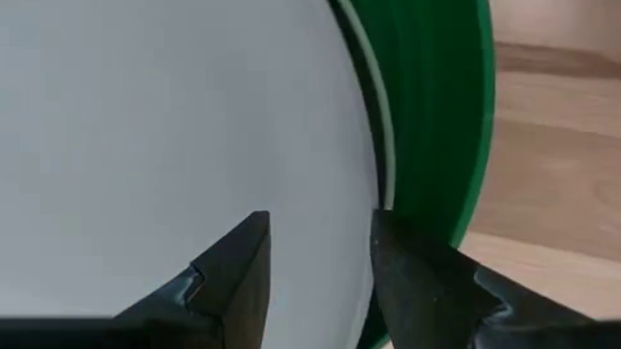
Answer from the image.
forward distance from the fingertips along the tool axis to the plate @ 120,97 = 0.069 metres.
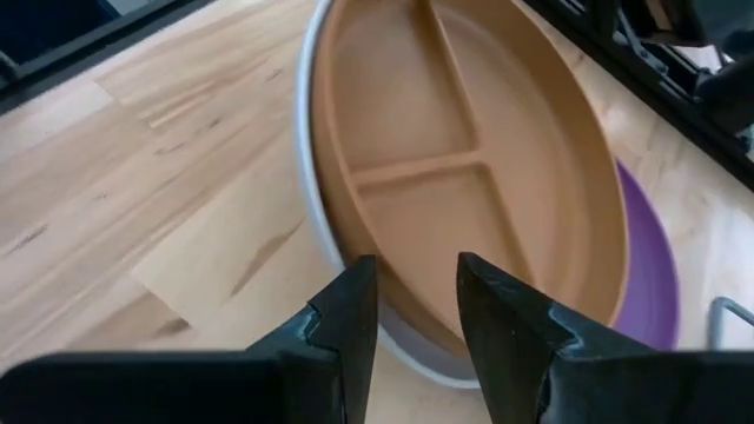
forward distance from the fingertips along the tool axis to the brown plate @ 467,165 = 0.068 metres.
